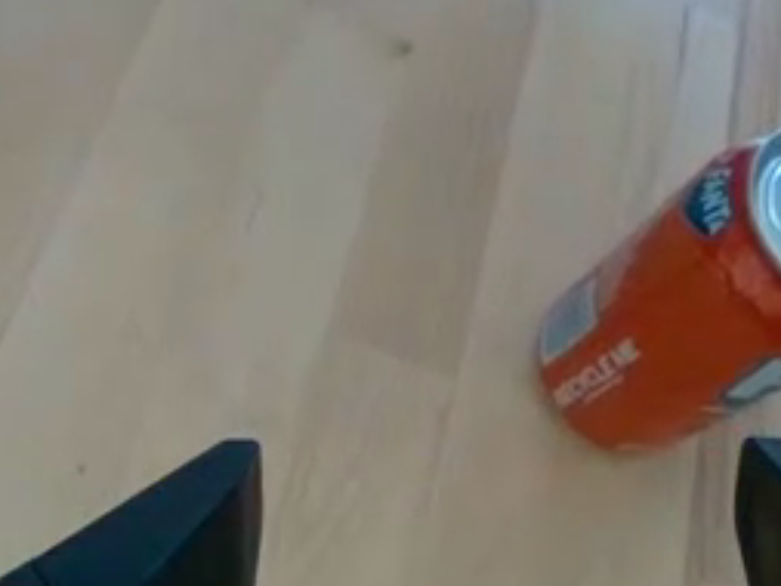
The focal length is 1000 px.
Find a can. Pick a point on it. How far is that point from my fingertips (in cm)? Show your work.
Where the fingertips would meet: pixel (490, 481), depth ~ 11.0 cm
Can: pixel (764, 279), depth ~ 25.1 cm
Ahead = object depth - fingertip depth = 25.1 - 11.0 = 14.1 cm
Right of the fingertips ~ 8.2 cm
Down from the fingertips ~ -2.6 cm
Distance = sqrt(ahead**2 + right**2 + down**2) = sqrt(14.1**2 + 8.2**2 + (-2.6)**2) = 16.5 cm
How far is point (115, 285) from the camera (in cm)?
32.1
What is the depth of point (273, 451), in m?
0.32
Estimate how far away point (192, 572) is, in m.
0.08
